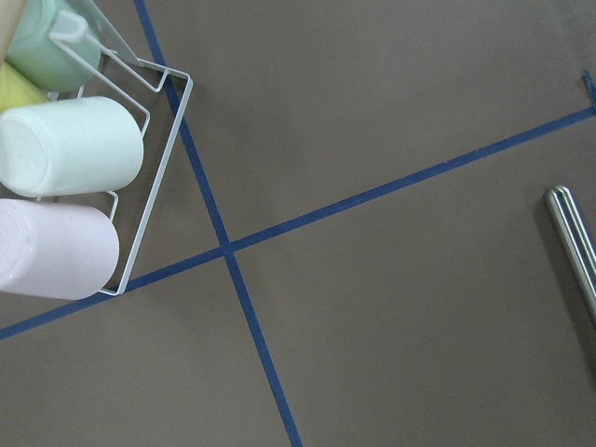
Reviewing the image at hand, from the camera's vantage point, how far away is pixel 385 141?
436 mm

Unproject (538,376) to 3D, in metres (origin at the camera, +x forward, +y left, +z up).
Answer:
(0.415, -0.231, -0.145)

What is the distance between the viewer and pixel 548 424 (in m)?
0.412

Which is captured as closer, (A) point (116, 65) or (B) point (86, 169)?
(B) point (86, 169)

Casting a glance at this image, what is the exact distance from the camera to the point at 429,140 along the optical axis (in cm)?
43.5

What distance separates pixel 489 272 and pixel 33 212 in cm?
38.9

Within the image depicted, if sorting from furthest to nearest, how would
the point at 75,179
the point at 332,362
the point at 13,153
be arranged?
the point at 332,362 > the point at 75,179 > the point at 13,153

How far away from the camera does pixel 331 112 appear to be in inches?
17.27

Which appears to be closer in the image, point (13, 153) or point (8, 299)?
point (13, 153)

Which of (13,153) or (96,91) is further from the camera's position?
(96,91)

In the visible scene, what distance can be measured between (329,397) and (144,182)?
0.278 meters

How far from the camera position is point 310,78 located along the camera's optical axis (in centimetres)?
44.2

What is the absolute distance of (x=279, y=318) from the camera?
0.423 metres

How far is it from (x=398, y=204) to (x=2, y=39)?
0.340m

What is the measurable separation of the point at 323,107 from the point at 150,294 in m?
0.254

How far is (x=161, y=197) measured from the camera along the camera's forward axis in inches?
17.10

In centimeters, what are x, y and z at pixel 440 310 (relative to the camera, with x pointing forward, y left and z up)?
(42.1, -13.8, -8.2)

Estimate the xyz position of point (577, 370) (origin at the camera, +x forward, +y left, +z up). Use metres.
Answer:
(0.415, -0.269, -0.139)

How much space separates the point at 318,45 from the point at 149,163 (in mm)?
211

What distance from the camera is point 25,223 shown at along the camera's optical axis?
270mm

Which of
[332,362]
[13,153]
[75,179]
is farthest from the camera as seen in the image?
[332,362]

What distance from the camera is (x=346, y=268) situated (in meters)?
0.426

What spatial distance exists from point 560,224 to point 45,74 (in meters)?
0.464
